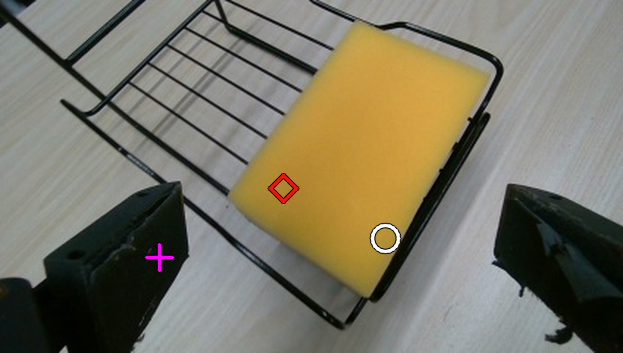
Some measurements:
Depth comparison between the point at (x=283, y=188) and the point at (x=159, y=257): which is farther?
the point at (x=283, y=188)
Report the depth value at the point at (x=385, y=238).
12.3 cm
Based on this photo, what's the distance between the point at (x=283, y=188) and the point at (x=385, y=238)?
4.6 cm
